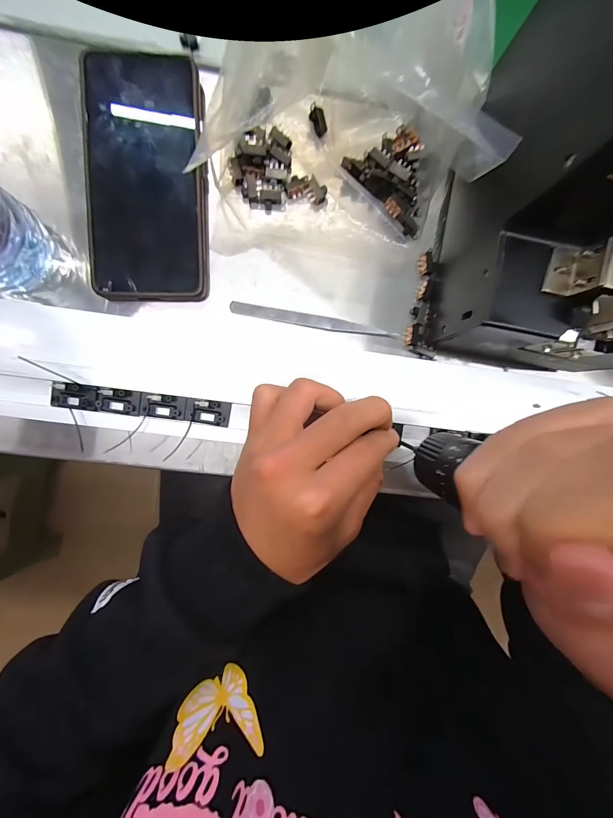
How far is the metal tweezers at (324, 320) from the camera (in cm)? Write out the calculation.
Edges: (229, 307), (399, 336)
True size across the view ≈ 13.2 cm
Size in the image = √((399 - 229)² + (336 - 307)²) = 172 px
Focal length ≈ 320 px
Depth = focal length · true size / size in the image = 320 · 13.2 / 172 = 24.6 cm
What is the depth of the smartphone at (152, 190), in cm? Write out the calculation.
Edges: (141, 52), (151, 301)
True size across the view ≈ 17.6 cm
Size in the image = √((151 - 141)² + (301 - 52)²) = 249 px
Depth = focal length · true size / size in the image = 320 · 17.6 / 249 = 22.6 cm
